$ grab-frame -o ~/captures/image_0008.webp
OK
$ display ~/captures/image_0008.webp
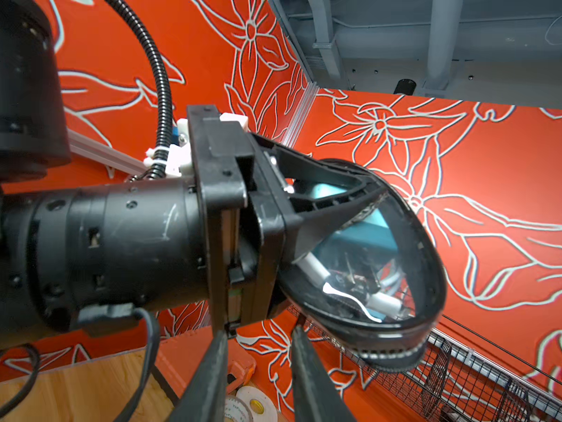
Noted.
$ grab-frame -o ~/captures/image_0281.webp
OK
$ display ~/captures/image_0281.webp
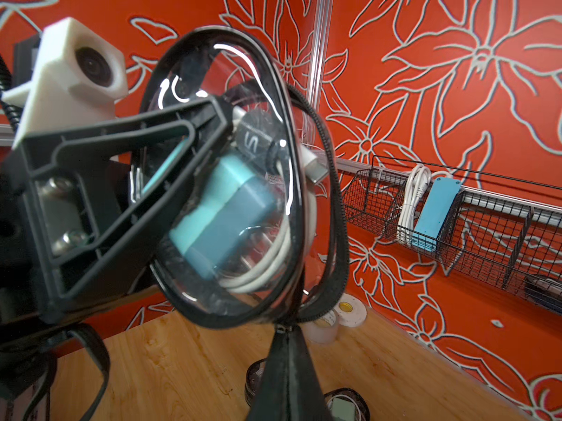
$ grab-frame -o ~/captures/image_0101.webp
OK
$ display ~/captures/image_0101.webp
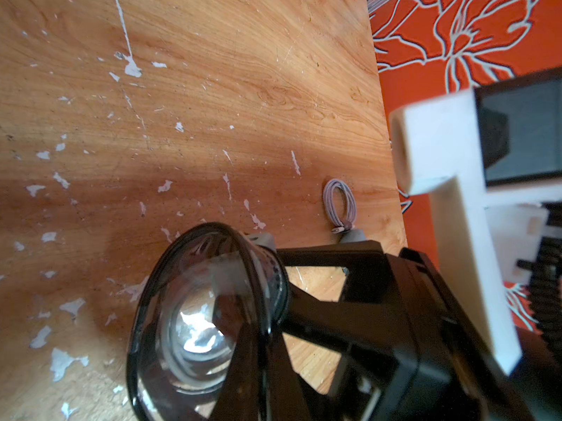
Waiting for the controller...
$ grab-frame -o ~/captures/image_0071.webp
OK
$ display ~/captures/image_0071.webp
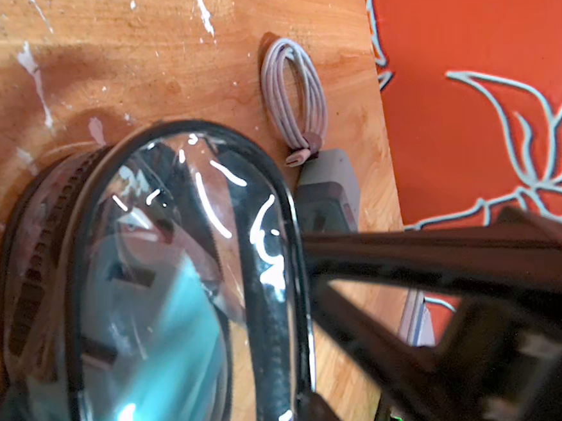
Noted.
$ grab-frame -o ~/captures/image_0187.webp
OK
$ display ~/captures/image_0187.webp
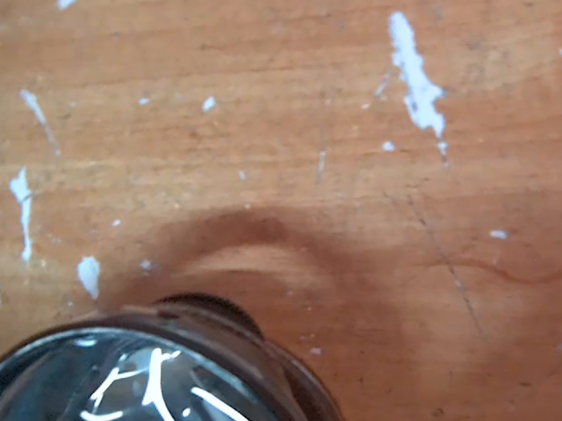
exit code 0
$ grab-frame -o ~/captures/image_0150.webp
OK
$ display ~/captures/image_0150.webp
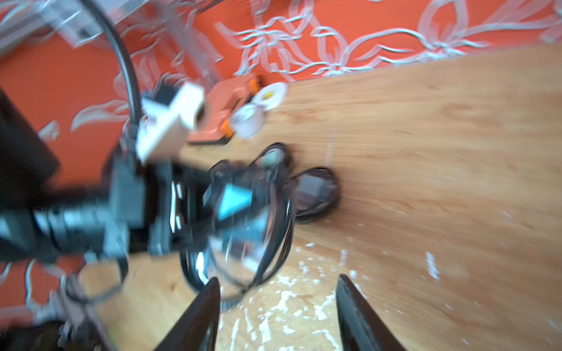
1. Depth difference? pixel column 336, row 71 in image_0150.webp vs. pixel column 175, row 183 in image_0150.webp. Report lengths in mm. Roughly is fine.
455mm.
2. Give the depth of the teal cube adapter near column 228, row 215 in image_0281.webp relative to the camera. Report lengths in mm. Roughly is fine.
91mm.
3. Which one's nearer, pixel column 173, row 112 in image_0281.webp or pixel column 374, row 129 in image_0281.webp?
Pixel column 173, row 112 in image_0281.webp.
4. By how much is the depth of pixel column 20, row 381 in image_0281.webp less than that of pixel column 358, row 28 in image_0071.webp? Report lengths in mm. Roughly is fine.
315mm.
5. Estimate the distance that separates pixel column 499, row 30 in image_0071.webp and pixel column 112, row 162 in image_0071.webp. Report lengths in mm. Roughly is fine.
581mm.
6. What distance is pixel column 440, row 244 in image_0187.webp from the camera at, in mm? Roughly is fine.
118mm.
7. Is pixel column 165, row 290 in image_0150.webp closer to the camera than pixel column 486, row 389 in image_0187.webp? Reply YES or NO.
NO.
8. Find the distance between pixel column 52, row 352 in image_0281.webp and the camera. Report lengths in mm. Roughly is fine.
171mm.
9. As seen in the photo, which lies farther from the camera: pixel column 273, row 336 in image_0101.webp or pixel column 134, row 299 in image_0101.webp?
Pixel column 134, row 299 in image_0101.webp.
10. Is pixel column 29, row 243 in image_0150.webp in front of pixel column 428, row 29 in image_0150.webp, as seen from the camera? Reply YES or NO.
YES.
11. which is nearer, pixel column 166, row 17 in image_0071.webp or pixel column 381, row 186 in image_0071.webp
Pixel column 166, row 17 in image_0071.webp.
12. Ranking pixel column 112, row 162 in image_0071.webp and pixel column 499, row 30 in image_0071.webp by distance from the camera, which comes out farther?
Pixel column 499, row 30 in image_0071.webp.
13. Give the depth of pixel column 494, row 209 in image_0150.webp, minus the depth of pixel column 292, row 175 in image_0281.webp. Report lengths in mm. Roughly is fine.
178mm.
